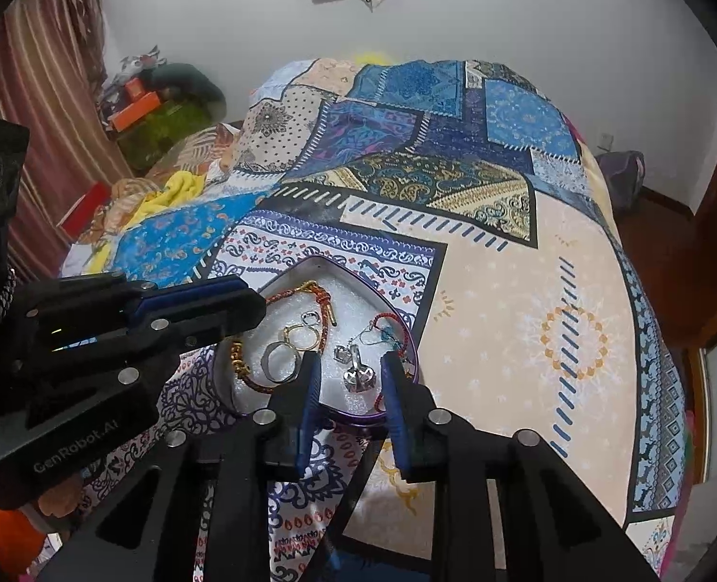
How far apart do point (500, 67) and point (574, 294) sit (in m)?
0.633

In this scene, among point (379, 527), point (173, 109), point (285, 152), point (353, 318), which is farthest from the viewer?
point (173, 109)

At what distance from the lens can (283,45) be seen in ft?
3.424

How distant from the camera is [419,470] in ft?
0.212

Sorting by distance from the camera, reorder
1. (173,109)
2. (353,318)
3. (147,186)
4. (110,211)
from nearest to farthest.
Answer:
(353,318) → (110,211) → (147,186) → (173,109)

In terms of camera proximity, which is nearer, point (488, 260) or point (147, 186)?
point (488, 260)

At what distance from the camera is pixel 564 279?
0.595ft

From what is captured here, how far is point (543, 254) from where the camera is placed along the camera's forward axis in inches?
7.80

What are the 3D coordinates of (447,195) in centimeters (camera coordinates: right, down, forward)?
(7.3, -7.8, 22.6)

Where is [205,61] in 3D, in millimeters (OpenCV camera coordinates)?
(-862, -1323, 1134)

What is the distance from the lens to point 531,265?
19.4cm

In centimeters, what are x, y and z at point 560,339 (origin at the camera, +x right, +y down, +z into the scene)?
(13.0, 3.2, 15.6)

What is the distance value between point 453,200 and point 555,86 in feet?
4.424

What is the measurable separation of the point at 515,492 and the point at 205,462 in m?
0.081

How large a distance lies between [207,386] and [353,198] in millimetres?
178

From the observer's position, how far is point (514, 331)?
16.5 cm

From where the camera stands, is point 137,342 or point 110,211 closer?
point 137,342

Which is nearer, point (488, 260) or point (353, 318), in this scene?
point (353, 318)

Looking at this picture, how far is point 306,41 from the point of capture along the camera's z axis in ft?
3.341

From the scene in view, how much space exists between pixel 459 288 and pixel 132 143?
1.842m

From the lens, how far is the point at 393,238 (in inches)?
8.42

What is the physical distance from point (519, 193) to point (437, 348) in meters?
0.174

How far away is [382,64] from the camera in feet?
3.496
